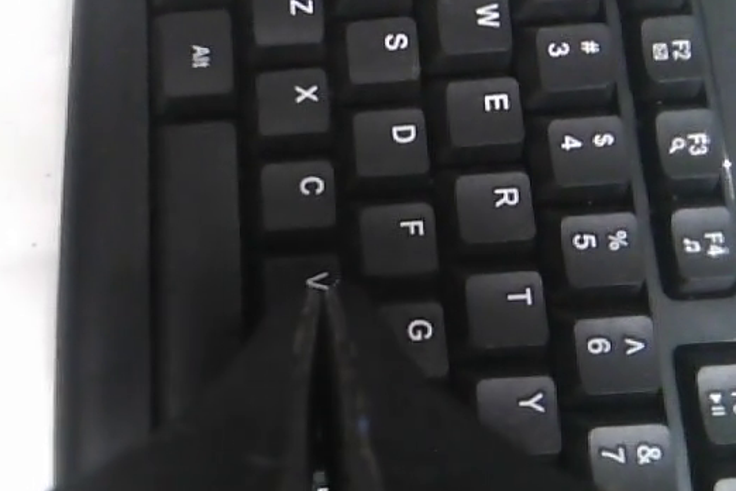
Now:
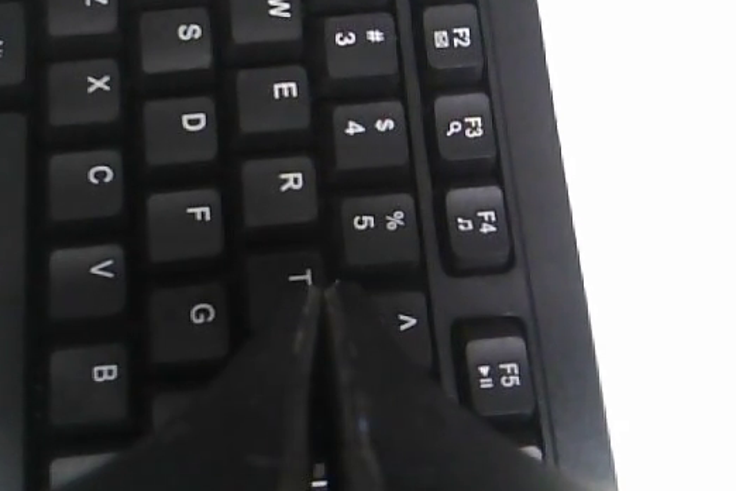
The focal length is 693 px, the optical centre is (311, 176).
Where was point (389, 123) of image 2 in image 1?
[608, 138]
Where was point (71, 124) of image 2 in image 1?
[280, 135]
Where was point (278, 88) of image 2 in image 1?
[489, 100]
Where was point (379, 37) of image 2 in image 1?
[595, 48]
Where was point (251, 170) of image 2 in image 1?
[465, 184]
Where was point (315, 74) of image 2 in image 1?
[525, 86]
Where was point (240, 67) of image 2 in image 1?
[448, 78]
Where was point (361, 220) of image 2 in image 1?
[582, 239]
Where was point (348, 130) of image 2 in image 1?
[565, 145]
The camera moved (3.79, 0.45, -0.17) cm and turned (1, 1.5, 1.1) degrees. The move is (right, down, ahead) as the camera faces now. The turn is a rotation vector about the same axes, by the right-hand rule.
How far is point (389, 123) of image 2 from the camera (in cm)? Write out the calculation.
Match in image 1: (608, 138)
Lens distortion: small
Without the rotation = (608, 138) rotated by (-1, -1.5, -1.1) degrees = (586, 145)
Shift in x = 586 − 389 = 197 px
Pixels from centre = 586 − 311 = 275 px
Depth = (focal length × move right − pixels from centre × move ahead) ÷ shift = (693 × 3.79 − 275 × (-0.17)) ÷ 197 = (2626.47 − (-46.75)) ÷ 197 = 2673.22 ÷ 197 = 13.6 cm
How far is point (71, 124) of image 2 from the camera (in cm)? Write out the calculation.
Match in image 1: (280, 135)
Lens distortion: small
Without the rotation = (280, 135) rotated by (-1, -1.5, -1.1) degrees = (261, 148)
Shift in x = 261 − 71 = 190 px
Pixels from centre = 261 − 311 = -50 px
Depth = (focal length × move right − pixels from centre × move ahead) ÷ shift = (693 × 3.79 − (-50) × (-0.17)) ÷ 190 = (2626.47 − 8.5) ÷ 190 = 2617.97 ÷ 190 = 13.8 cm
